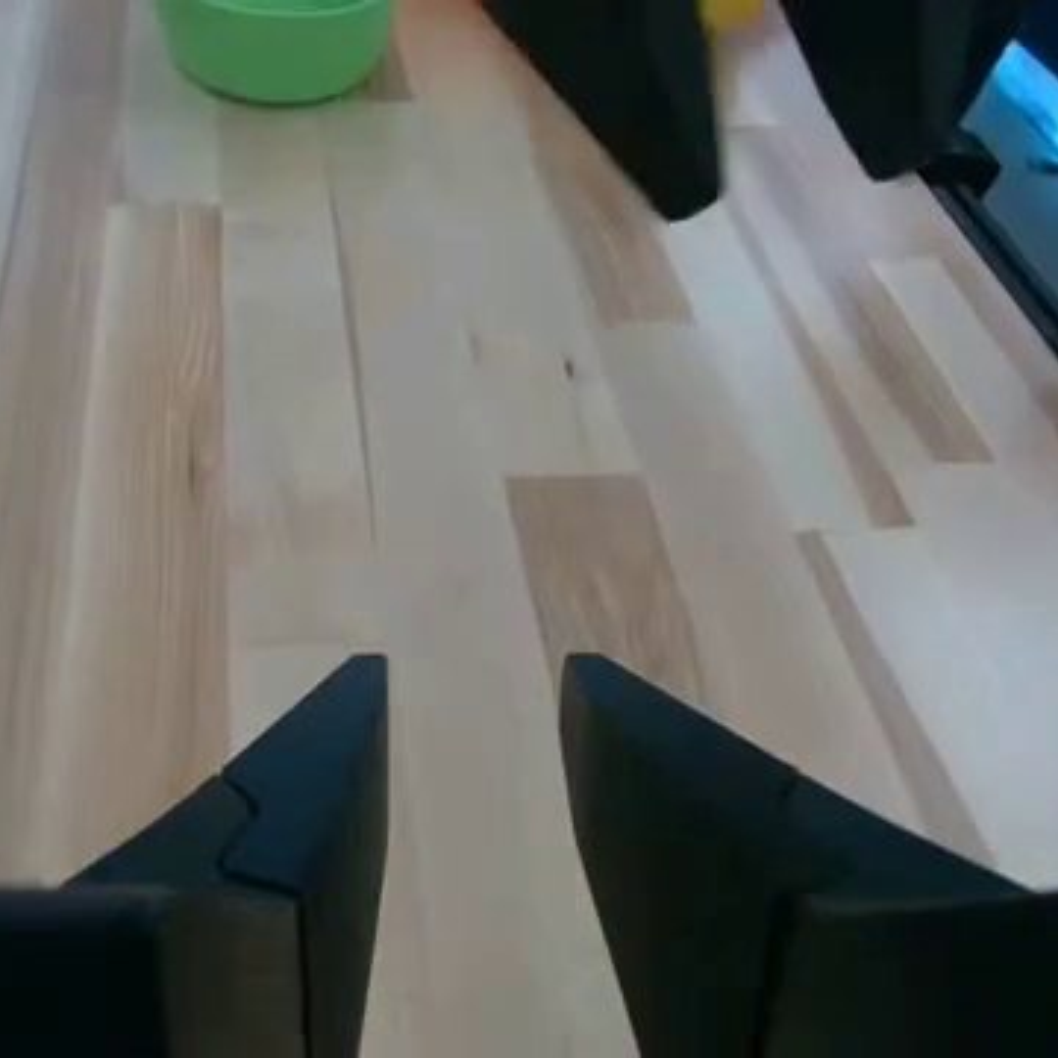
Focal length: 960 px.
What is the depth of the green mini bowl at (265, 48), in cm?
42.3
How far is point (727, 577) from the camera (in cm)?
28.9
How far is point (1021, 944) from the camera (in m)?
0.039
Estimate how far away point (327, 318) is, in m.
0.343
